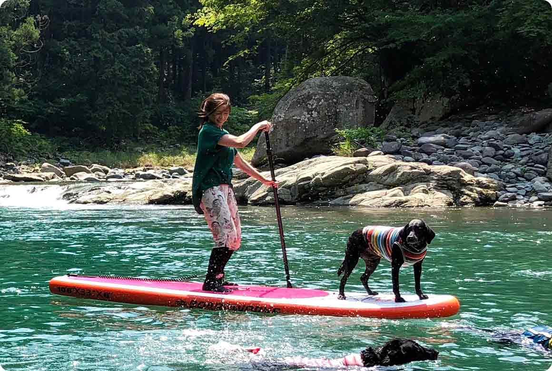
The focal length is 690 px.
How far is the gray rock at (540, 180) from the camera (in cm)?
1562.5
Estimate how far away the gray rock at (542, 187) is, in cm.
1523.4
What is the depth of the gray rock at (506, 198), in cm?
1502.3
